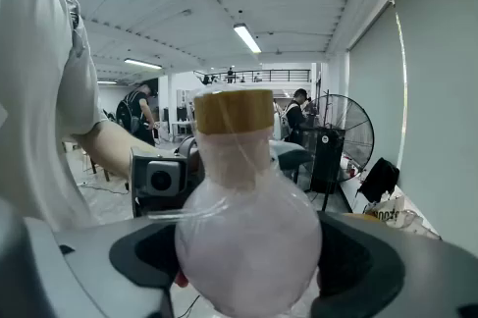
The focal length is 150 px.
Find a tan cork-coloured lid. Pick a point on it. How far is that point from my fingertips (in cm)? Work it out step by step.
Where the fingertips would meet: pixel (244, 212), depth: about 10.7 cm
Tan cork-coloured lid: pixel (235, 111), depth: about 6.7 cm
Ahead = object depth - fingertip depth = 6.7 - 10.7 = -4.0 cm
Right of the fingertips: about -0.2 cm
Down from the fingertips: about -6.7 cm
Total distance = sqrt(ahead^2 + right^2 + down^2) = sqrt((-4.0)^2 + (-0.2)^2 + (-6.7)^2) = 7.8 cm
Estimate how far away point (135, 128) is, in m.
1.625
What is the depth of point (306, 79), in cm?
490.4
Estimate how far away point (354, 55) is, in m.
2.301
